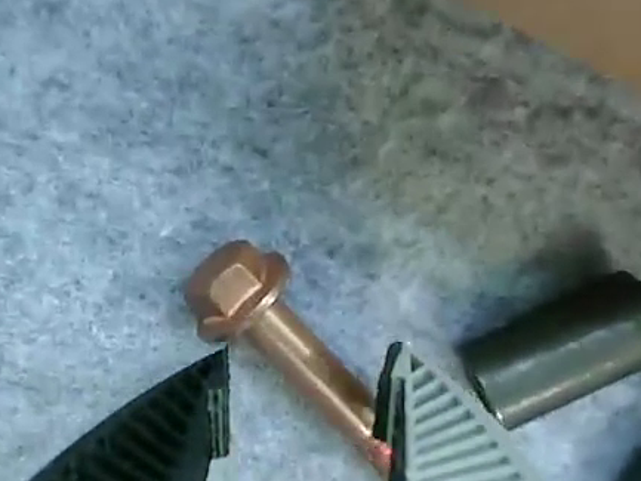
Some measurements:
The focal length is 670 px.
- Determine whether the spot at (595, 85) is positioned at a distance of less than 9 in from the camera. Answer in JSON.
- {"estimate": true}
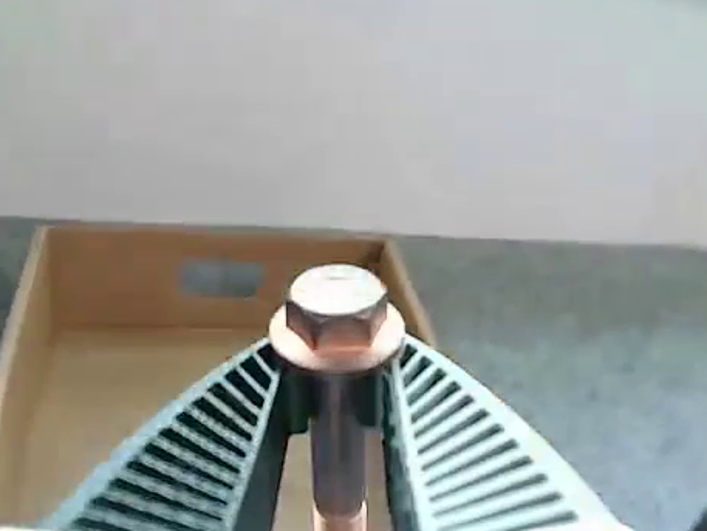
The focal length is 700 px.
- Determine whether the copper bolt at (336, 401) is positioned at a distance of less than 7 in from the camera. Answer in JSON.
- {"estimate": true}
